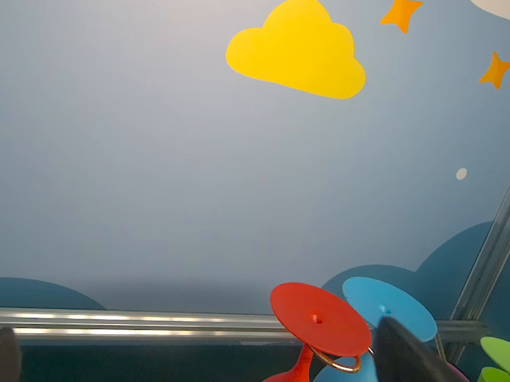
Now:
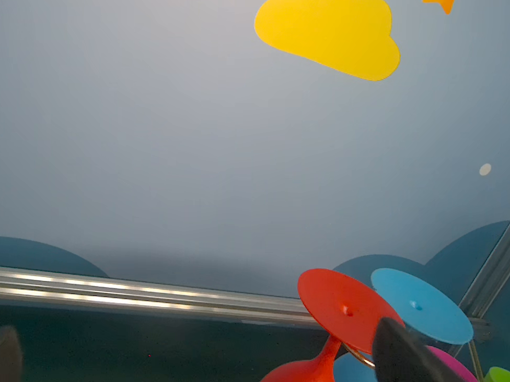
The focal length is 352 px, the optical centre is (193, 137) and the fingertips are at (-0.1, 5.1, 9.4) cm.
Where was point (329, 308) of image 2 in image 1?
[299, 317]
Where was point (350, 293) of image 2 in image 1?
[319, 302]
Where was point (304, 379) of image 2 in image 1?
out of view
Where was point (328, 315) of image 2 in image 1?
[299, 325]
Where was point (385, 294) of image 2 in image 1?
[354, 301]
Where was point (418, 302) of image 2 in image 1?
[388, 306]
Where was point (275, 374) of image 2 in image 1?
out of view
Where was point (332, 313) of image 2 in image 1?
[303, 322]
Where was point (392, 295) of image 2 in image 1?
[360, 302]
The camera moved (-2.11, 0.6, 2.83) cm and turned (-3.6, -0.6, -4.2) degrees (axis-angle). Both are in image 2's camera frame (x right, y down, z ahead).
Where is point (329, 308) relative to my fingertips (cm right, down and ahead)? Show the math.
Same point in image 1: (299, 317)
Lens distortion: small
With the camera's turn undone = (299, 317) rotated by (3.6, 0.6, 4.2) degrees = (287, 298)
Disparity in x = 287 − 329 = -42 px
Pixels from centre = 287 − 193 = 94 px
Depth = (focal length × move right − pixels from centre × move ahead) / disparity = (352 × (-2.11) − 94 × 2.83) / (-42) = (-742.72 − 266.02) / (-42) = -1008.74 / (-42) = 24.0 cm
Right of the camera ≈ 9.2 cm
Down from the camera ≈ 10.8 cm
From the fingertips = (right, down, depth) − fingertips = (9.2, 10.8, 24.0) − (-0.1, 5.1, 9.4) = (9.3, 5.7, 14.6) cm
Between the fingers? no
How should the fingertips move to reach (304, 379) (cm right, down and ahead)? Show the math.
Same point in image 1: out of view, so can't triangulate
Estimated depth ≈ 26.4 cm
Right of the camera ≈ 8.3 cm
Down from the camera ≈ 16.9 cm
From the fingertips = (right, down, depth) − fingertips = (8.3, 16.9, 26.4) − (-0.1, 5.1, 9.4) = (8.4, 11.8, 17.0) cm
Between the fingers? no
